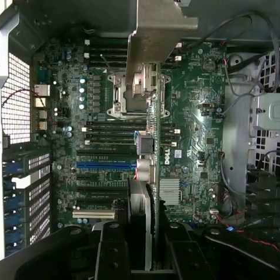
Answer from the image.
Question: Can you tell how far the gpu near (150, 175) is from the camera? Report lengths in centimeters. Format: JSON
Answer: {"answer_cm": 13.7}

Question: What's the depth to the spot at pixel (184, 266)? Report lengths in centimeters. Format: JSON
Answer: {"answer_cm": 7.5}

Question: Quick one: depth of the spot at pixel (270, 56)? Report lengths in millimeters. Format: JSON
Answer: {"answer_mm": 376}

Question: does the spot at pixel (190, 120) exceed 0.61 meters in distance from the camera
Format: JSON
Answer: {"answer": false}

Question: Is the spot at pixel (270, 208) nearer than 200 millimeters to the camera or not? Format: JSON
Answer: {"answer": false}

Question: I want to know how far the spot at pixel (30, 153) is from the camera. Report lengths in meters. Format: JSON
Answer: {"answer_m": 0.287}

